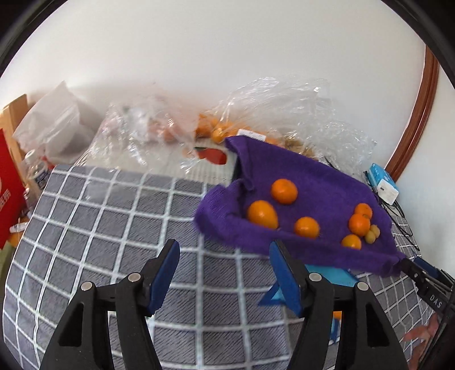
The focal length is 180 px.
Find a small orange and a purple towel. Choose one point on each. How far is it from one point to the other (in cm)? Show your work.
Small orange: pixel (261, 212), depth ~ 19.5 cm
Purple towel: pixel (329, 195), depth ~ 29.8 cm
Gap in the image plane ~ 16.4 cm
Depth gap = 29.8 - 19.5 = 10.3 cm
Straight-line distance = sqrt(gap in the image plane**2 + depth gap**2) = sqrt(16.4**2 + 10.3**2) = 19.4 cm
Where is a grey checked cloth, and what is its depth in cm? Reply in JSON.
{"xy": [97, 224], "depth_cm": 16.3}
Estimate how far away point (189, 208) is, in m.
0.210
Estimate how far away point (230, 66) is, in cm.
31.8
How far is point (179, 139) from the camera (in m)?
0.239
